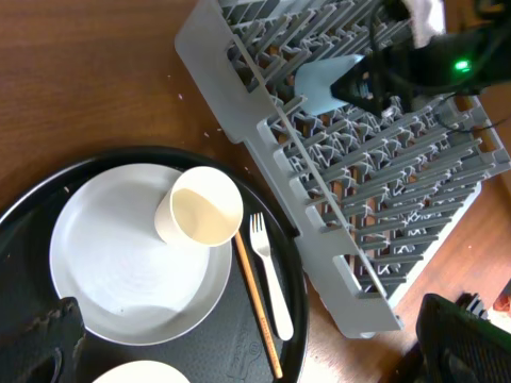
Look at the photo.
**Relative to where the shallow black tray at [2, 292] is, is the white fork at [258, 229] closer to the lens or farther from it?**
farther

**Right or left — which way should the gripper go to line up with the shallow black tray at [2, 292]?**
left

**Left or right: which way does the shallow black tray at [2, 292] travel to reach the chopstick at [248, 276] in this shot?**
right

**The shallow black tray at [2, 292] won't move. To reach it, does the white fork at [258, 229] go up or down in the image?**
down

**For a robot that picked up the white fork at [258, 229], which way would it carry it to reach the shallow black tray at [2, 292], left or right in the frame?**
left

